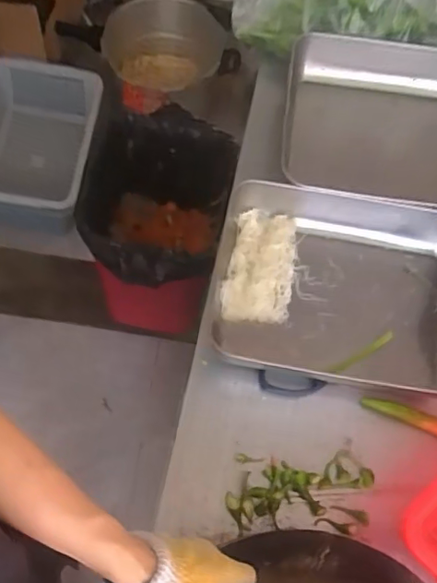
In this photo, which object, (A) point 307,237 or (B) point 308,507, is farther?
(A) point 307,237

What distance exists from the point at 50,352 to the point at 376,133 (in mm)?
1002

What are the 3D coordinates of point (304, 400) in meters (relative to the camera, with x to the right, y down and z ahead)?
(0.099, 0.134, 0.621)

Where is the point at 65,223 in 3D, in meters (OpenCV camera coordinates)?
(-0.448, -0.169, 1.601)

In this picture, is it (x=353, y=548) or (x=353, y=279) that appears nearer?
(x=353, y=548)

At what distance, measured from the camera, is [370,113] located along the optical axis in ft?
2.826

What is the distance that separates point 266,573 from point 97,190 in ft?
3.685

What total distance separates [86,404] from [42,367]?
0.544 ft

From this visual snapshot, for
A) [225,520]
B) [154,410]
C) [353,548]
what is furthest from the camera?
[154,410]

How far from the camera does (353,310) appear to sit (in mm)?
687

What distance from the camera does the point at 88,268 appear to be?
5.074 ft

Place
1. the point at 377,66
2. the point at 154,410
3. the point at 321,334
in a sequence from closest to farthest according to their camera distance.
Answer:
the point at 321,334 < the point at 377,66 < the point at 154,410

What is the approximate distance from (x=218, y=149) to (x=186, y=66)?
2.421 ft

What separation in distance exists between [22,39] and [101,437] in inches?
44.82

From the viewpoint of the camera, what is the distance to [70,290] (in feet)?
5.032

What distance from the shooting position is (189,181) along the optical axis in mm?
1353

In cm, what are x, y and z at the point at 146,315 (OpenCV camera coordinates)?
(-20.7, 8.4, 150.5)

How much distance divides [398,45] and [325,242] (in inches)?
11.70

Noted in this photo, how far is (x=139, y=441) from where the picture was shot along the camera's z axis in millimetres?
1358

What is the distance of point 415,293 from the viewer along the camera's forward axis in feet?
2.319

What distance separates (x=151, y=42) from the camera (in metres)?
1.887

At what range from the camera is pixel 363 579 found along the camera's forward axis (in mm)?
477
